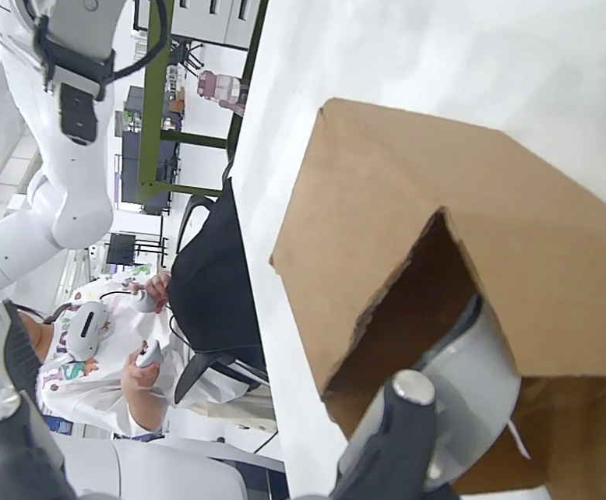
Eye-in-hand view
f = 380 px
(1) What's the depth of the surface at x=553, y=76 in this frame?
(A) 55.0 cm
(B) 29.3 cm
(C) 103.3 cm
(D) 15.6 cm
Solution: D
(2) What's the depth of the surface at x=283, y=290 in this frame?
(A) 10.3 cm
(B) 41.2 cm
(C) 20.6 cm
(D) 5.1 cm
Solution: B
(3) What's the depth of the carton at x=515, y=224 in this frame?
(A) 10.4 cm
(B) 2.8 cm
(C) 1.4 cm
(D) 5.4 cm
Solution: A
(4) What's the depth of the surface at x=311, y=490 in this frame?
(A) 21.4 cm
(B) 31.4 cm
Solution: B
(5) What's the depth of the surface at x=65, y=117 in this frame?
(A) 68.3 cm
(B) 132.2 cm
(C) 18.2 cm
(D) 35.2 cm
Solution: C
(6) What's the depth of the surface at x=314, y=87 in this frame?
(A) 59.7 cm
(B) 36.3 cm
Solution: B
